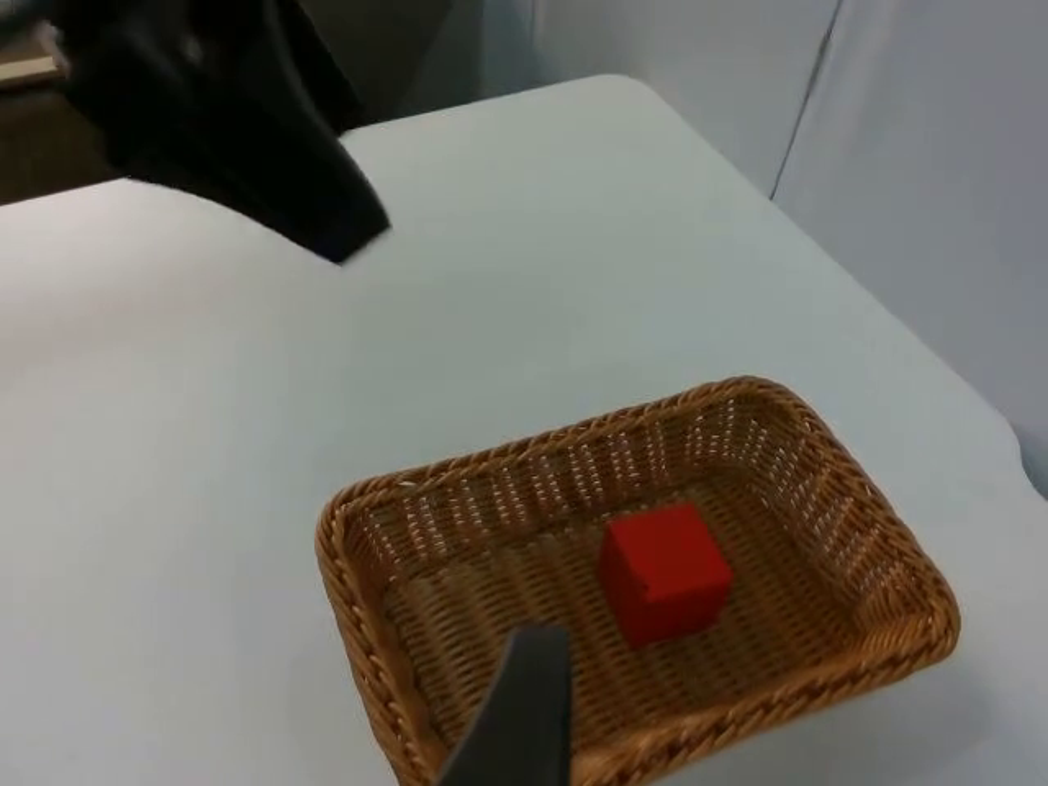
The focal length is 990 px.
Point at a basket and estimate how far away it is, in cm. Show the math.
Location: (352, 559)
Opposite edges: (354, 674), (901, 521)
Size in pixels = sqrt((901 - 354)^2 + (674 - 521)^2) = 568 px
Physical size ≈ 29.8 cm
Depth = focal length * physical size / size in pixels = 990 * 29.8 / 568 = 51.9 cm
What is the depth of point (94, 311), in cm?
66.1
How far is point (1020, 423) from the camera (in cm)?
68.3
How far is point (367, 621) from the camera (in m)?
0.465
